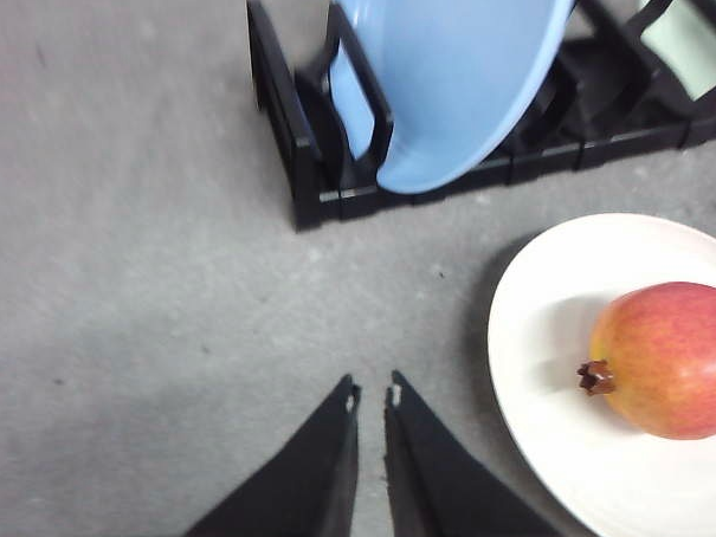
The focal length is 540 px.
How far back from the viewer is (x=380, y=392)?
0.975 ft

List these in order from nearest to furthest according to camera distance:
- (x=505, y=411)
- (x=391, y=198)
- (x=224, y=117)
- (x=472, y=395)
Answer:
(x=505, y=411)
(x=472, y=395)
(x=391, y=198)
(x=224, y=117)

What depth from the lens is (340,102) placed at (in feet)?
1.232

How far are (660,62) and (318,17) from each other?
0.279 metres

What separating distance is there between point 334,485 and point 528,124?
33.7cm

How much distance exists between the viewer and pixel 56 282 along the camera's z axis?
1.029ft

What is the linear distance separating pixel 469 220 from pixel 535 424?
14.0 centimetres

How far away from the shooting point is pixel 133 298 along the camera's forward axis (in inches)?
12.30

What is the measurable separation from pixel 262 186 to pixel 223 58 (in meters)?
0.130

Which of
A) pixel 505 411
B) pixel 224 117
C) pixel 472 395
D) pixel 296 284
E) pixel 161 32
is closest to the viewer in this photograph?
pixel 505 411

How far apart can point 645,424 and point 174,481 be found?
0.231 meters

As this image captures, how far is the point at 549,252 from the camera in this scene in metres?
0.331

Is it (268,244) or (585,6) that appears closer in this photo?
(268,244)

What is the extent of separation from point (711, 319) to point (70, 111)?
1.343 feet

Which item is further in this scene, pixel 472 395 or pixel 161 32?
pixel 161 32

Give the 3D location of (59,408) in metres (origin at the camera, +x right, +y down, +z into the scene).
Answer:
(-0.151, 0.071, 0.279)

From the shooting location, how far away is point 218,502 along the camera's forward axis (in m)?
0.263

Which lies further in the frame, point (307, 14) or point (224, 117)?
point (307, 14)

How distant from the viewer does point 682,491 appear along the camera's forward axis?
0.277 metres

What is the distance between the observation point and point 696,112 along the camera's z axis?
0.394 metres

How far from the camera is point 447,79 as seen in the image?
1.029 feet

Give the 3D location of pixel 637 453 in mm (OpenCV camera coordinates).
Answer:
(150, 99, 287)

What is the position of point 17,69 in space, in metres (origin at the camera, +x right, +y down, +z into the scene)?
(-0.247, -0.145, 0.396)
